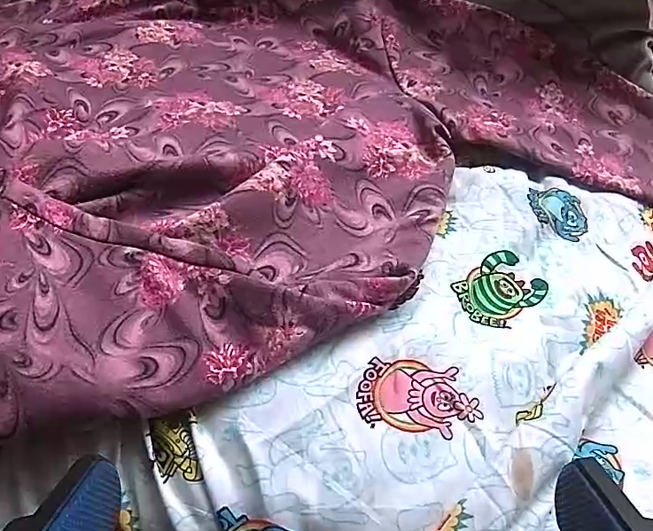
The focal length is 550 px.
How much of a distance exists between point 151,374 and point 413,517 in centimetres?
12.5

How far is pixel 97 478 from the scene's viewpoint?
0.110 meters

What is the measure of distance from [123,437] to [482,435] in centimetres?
15.9

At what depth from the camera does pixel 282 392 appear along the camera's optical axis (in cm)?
23.8

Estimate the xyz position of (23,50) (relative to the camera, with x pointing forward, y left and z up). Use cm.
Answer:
(37.8, 25.0, 18.2)

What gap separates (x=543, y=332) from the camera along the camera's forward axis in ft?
0.870

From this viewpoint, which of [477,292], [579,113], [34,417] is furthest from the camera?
[579,113]

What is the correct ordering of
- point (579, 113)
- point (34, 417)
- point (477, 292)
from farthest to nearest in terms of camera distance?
point (579, 113)
point (477, 292)
point (34, 417)

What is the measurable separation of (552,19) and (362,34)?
7.40 inches

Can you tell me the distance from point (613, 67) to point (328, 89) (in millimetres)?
285

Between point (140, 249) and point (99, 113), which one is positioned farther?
point (99, 113)

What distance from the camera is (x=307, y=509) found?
20.8 centimetres

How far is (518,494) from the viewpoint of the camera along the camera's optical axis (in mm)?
210

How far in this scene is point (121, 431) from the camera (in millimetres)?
219

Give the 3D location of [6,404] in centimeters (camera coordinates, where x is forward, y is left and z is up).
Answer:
(18.8, 13.0, -5.4)

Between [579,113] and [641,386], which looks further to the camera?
[579,113]

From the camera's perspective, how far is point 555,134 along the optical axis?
0.390 metres

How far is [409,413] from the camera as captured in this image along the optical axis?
0.768 feet

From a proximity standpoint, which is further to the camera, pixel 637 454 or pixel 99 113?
pixel 99 113

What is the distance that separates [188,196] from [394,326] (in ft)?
0.438

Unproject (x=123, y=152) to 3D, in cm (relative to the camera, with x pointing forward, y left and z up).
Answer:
(29.2, 11.5, 6.5)

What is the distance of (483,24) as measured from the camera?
0.445 meters

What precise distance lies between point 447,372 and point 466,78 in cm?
28.9
